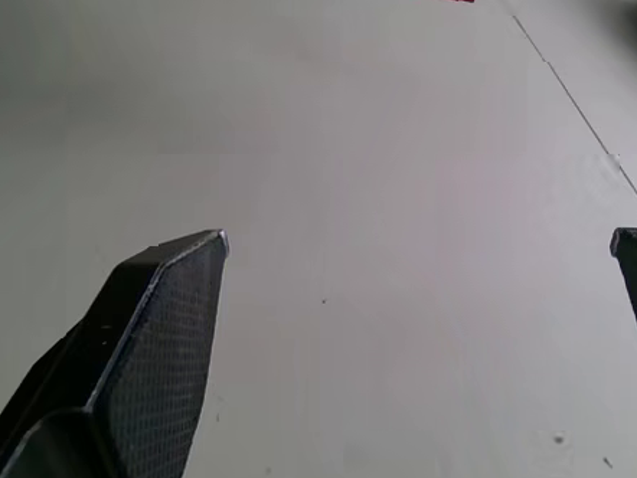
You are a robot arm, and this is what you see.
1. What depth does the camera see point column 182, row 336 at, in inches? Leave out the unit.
3.2
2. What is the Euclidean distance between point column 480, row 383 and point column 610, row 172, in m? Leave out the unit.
0.171
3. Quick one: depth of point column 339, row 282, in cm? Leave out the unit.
23.7
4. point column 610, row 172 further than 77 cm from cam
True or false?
False.
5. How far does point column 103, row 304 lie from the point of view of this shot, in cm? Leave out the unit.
7.0
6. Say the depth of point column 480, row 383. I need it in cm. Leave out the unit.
21.9
